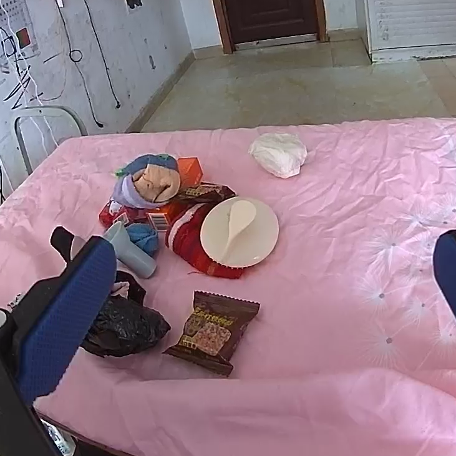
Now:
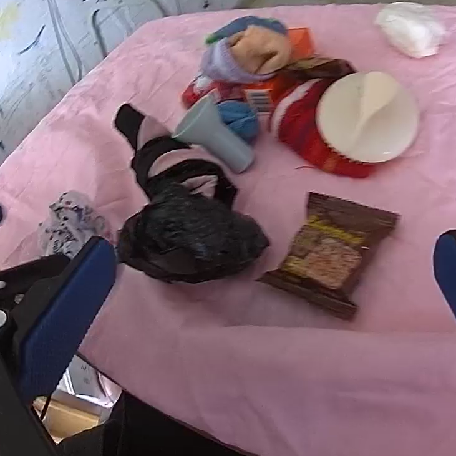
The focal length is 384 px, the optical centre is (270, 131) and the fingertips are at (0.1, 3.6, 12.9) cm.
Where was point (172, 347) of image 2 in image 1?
[109, 398]
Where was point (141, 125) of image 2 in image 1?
[72, 243]
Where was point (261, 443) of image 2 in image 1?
out of view
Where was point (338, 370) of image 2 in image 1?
[220, 404]
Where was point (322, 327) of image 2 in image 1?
[208, 378]
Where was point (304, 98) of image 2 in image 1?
[191, 221]
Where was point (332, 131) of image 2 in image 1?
[210, 246]
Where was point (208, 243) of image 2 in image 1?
[126, 328]
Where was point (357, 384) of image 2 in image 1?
[232, 412]
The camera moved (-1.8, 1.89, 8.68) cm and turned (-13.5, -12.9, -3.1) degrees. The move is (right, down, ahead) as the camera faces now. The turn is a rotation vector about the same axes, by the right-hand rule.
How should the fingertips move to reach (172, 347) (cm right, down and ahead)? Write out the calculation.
In image 1: (109, 398)
Lens distortion: too large to triangulate
Estimated depth ≈ 15.5 cm
Right of the camera ≈ -4.6 cm
Down from the camera ≈ 10.1 cm
From the fingertips = (right, down, depth) − fingertips = (-4.6, 10.1, 15.5) − (0.1, 3.6, 12.9) = (-4.7, 6.5, 2.6) cm
If I closed now, would that point be between the fingertips? no
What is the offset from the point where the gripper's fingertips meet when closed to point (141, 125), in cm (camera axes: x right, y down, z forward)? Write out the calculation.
In image 1: (72, 243)
Lens distortion: too large to triangulate
Estimated depth ≈ 23.6 cm
Right of the camera ≈ -8.3 cm
Down from the camera ≈ -0.4 cm
From the fingertips = (right, down, depth) − fingertips = (-8.3, -0.4, 23.6) − (0.1, 3.6, 12.9) = (-8.4, -4.0, 10.7) cm
If I closed now, would that point be between the fingertips? no
